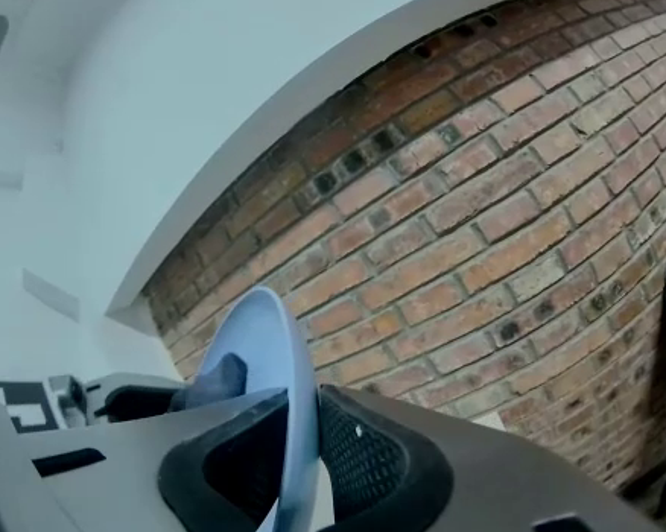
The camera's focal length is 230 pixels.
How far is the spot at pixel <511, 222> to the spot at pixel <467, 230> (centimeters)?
Around 8.1 cm, point to point.
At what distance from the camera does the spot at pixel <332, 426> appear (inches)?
Approximately 3.5 in.
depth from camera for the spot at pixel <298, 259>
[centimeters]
The depth is 47.0 cm.
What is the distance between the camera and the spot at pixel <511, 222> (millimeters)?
It's 348 mm away.
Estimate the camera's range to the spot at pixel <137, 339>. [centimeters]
About 59.0 cm.
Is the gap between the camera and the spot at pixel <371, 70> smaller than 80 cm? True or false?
True
